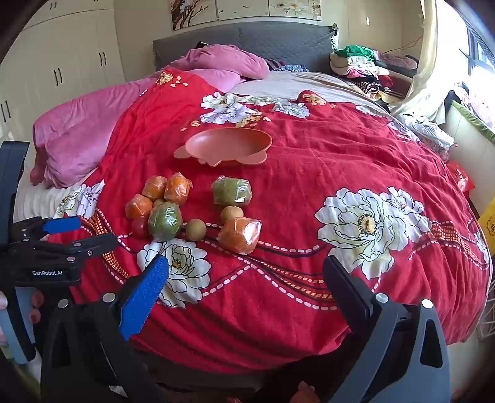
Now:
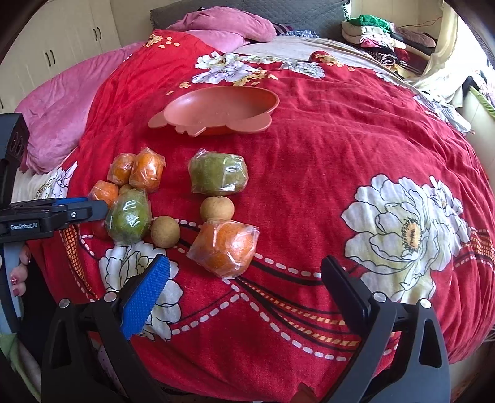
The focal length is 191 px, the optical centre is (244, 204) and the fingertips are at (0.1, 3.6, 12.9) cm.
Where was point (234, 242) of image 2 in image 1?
[247, 228]
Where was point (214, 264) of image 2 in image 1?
[235, 242]
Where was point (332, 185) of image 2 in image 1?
[308, 197]
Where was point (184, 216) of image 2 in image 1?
[208, 220]
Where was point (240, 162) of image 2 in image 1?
[247, 184]
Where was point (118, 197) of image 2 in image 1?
[155, 207]
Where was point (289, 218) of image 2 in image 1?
[280, 219]
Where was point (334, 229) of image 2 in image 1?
[309, 223]
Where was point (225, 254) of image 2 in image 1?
[242, 234]
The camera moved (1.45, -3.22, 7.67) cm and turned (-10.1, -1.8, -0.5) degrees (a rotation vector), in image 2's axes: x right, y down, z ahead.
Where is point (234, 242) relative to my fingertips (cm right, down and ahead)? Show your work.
Same point in image 1: (247, 228)
Lens distortion: small
Without the rotation = (247, 228) rotated by (10.1, 1.8, 0.5) degrees = (253, 194)
Shift in y = 194 - 242 = -48 px
Pixels from centre = 194 - 204 = -10 px
Depth = (focal length · move down - pixels from centre · move ahead) / shift = (191 · (-3.22) - (-10) · 7.67) / (-48) = (-615.02 - (-76.7)) / (-48) = -538.32 / (-48) = 11.2 cm
Right of the camera = (x - centre x) · depth / focal length = (234 - 244) · 11.2 / 191 = -0.6 cm
Down from the camera = (y - centre y) · depth / focal length = (242 - 204) · 11.2 / 191 = 2.2 cm
From the fingertips = (right, down, depth) - fingertips = (-0.6, 2.2, 11.2) - (0.1, 3.6, 12.9) = (-0.7, -1.4, -1.7) cm
Between the fingers? no
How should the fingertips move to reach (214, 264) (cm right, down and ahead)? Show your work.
Same point in image 1: (235, 242)
Lens distortion: small
Without the rotation = (235, 242) rotated by (10.1, 1.8, 0.5) degrees = (241, 208)
Shift in y = 208 - 264 = -56 px
Pixels from centre = 208 - 204 = 4 px
Depth = (focal length · move down - pixels from centre · move ahead) / shift = (191 · (-3.22) - 4 · 7.67) / (-56) = (-615.02 - 30.68) / (-56) = -645.7 / (-56) = 11.5 cm
Right of the camera ≈ -1.9 cm
Down from the camera ≈ 3.8 cm
From the fingertips = (right, down, depth) - fingertips = (-1.9, 3.8, 11.5) - (0.1, 3.6, 12.9) = (-2.0, 0.2, -1.4) cm
Between the fingers? maybe
